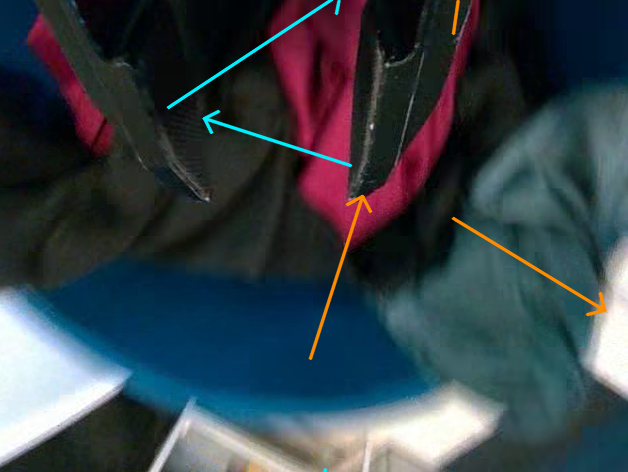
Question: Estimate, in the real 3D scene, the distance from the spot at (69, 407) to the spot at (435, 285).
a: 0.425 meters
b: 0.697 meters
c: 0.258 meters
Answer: c

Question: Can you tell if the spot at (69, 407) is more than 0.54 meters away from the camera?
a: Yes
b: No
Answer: b

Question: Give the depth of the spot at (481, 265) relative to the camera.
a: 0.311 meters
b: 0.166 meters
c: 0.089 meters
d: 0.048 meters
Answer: b

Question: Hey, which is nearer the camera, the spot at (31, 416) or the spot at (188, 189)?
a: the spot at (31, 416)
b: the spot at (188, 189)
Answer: b

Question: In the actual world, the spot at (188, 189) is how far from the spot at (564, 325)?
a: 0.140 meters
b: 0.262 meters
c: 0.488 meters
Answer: a

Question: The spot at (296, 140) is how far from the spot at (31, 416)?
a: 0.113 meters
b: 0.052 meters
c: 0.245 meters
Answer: c

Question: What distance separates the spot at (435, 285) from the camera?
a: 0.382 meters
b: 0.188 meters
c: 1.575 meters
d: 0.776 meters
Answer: b

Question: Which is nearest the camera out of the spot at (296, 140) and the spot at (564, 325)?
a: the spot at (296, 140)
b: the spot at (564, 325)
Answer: b

